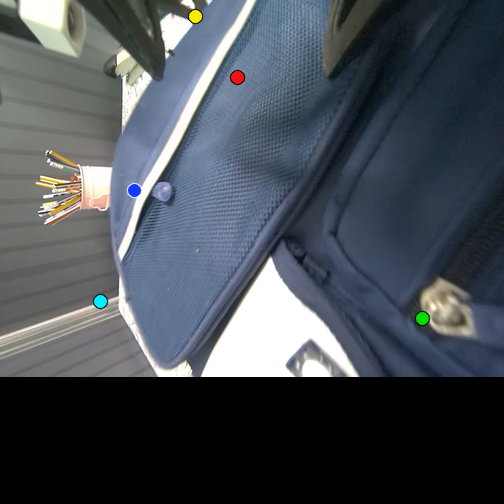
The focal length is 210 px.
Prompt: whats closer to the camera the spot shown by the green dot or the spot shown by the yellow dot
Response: the spot shown by the green dot

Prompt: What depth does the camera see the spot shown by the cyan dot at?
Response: roughly 65.8 centimetres

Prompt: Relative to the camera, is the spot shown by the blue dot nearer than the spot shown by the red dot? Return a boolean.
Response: false

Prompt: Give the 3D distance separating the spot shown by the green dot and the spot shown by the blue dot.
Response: roughly 18.7 centimetres

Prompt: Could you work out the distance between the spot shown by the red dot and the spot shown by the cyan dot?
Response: roughly 81.4 centimetres

